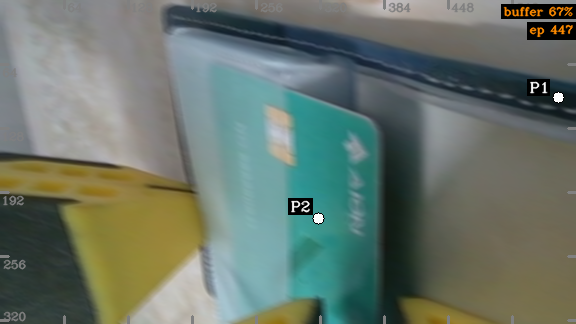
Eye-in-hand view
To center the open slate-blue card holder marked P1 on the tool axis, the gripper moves 2.7 cm right and 4.8 cm up.
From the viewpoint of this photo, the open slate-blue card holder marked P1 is 6.7 cm away.
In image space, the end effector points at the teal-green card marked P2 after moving up.
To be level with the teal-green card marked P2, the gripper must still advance 1.0 cm.
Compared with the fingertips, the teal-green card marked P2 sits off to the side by 0.8 cm left.
